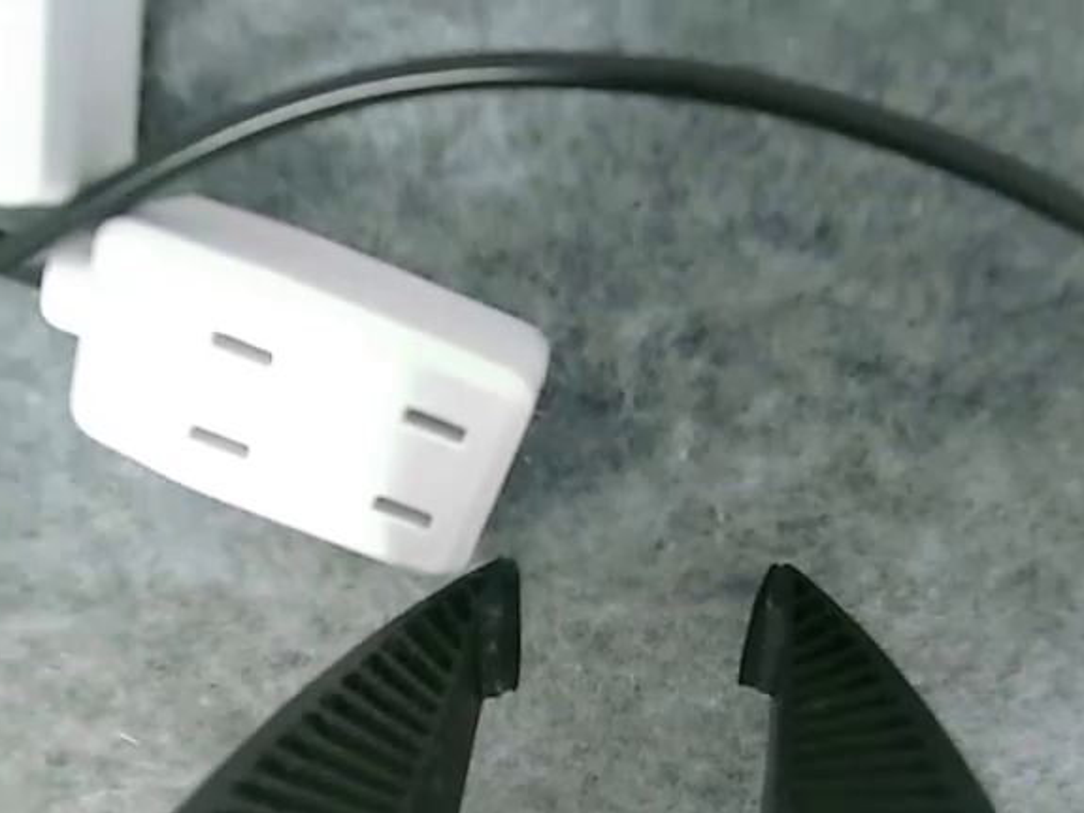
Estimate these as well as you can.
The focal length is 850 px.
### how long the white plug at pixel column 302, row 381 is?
5.7 centimeters.

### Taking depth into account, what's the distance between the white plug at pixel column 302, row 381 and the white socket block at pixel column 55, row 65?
3.7 centimeters.

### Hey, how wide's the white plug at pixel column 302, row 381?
3.2 centimeters.

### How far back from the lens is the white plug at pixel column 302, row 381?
9.3 centimeters.

